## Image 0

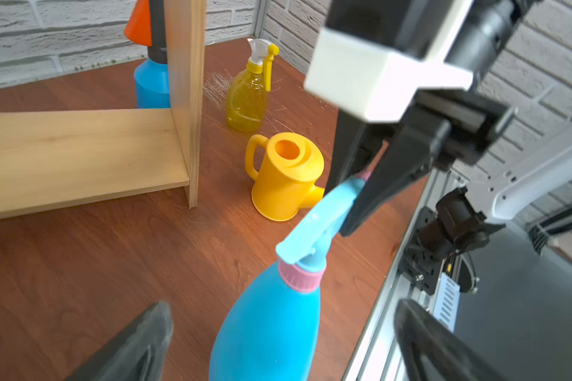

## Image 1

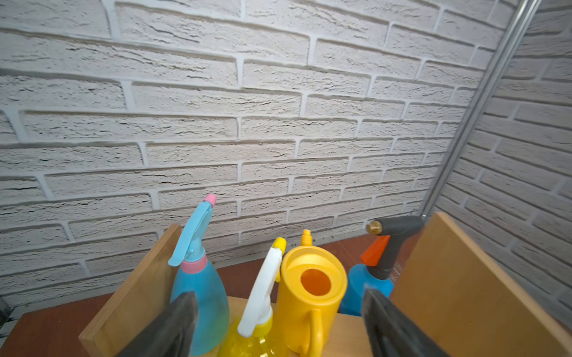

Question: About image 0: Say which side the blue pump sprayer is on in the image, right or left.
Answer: left

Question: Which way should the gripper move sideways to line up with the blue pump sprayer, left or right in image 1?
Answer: left

